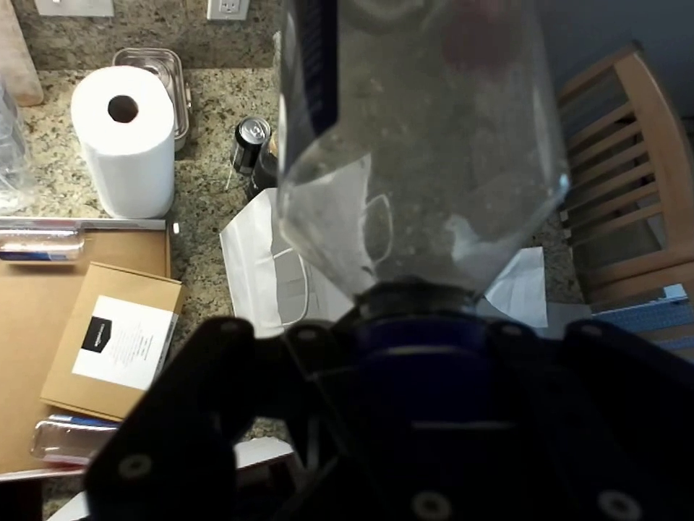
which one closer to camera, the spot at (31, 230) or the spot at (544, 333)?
the spot at (31, 230)

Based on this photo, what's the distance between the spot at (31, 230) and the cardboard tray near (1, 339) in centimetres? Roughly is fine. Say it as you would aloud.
eighteen centimetres

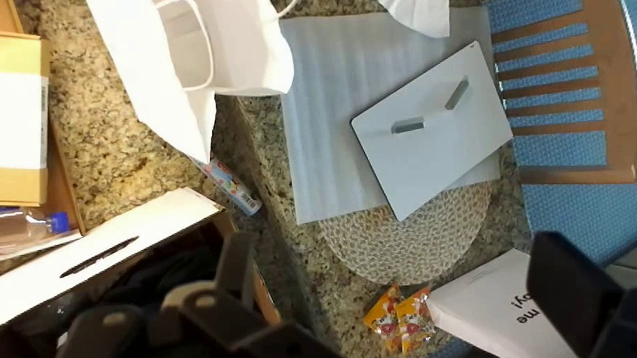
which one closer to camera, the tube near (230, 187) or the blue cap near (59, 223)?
the blue cap

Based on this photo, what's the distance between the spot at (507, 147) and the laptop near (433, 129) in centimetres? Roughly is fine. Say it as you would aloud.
twenty centimetres

